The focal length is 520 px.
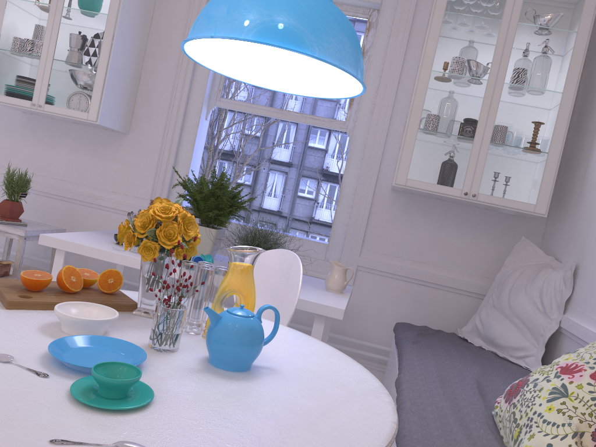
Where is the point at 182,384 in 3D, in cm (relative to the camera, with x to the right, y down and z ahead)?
(-24, 33, 106)

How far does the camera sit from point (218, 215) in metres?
2.85

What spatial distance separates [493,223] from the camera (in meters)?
3.14

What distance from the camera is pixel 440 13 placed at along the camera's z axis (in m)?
2.79

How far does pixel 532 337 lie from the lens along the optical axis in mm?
2572

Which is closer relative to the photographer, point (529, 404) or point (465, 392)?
point (529, 404)

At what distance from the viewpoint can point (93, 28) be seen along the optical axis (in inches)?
122

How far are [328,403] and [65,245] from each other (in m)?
1.82

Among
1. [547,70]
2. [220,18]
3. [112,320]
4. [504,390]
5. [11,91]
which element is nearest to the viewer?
[112,320]

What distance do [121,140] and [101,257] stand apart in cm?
131

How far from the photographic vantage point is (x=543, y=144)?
8.93 ft

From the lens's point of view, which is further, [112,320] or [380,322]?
[380,322]

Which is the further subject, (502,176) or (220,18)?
(502,176)

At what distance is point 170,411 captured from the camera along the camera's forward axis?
0.93 metres

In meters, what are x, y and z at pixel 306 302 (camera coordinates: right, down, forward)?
(0.04, 0.35, 2.30)

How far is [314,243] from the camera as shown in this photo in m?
3.35

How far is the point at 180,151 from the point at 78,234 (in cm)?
100

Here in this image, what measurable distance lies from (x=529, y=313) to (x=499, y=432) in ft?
3.85

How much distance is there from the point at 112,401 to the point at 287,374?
1.53ft

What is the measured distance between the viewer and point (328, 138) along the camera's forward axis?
21.8 feet

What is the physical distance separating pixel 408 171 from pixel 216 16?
171cm

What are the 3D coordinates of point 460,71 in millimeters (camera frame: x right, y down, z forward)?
(874, -820, 2782)

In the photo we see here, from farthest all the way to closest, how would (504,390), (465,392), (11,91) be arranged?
1. (11,91)
2. (504,390)
3. (465,392)
